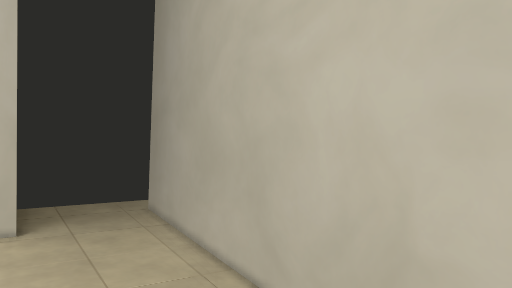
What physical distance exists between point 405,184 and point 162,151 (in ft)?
4.633

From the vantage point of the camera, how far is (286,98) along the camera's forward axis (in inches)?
49.66

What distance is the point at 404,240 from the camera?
3.003 feet

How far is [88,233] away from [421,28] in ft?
5.015

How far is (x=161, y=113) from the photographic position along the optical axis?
2.111 metres

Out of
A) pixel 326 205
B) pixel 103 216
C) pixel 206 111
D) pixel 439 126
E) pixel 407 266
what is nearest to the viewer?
pixel 439 126

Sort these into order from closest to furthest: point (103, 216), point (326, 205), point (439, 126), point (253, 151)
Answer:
1. point (439, 126)
2. point (326, 205)
3. point (253, 151)
4. point (103, 216)

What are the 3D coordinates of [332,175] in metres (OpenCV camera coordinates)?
(0.192, 0.079, 1.100)

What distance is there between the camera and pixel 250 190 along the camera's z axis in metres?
1.429

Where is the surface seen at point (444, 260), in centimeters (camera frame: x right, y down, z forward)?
(36.0, 22.3, 83.7)

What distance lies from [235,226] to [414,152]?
0.781 metres

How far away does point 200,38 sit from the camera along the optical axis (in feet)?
5.716

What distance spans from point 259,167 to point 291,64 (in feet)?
1.126

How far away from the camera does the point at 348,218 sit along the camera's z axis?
1.053 meters

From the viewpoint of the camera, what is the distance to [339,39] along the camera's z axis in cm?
107.7

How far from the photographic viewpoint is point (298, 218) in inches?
47.89

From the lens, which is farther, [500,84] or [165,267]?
[165,267]

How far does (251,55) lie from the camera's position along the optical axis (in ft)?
4.661

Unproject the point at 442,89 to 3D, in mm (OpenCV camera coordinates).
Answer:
(358, -105, 840)

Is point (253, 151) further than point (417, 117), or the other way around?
point (253, 151)

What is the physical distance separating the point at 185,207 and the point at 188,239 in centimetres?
13.7

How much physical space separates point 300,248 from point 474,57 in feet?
2.198
